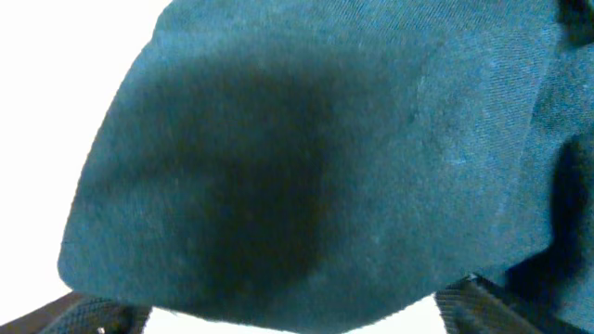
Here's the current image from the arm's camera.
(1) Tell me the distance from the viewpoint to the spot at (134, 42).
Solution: 11 cm
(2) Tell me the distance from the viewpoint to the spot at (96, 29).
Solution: 11 cm
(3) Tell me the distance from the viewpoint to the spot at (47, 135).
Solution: 12 cm
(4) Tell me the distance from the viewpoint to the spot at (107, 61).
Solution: 11 cm
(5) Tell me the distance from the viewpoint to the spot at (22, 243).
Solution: 12 cm
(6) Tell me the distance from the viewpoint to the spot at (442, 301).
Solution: 9 cm
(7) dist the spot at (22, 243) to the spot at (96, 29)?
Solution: 9 cm
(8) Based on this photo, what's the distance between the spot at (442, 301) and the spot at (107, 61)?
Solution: 14 cm
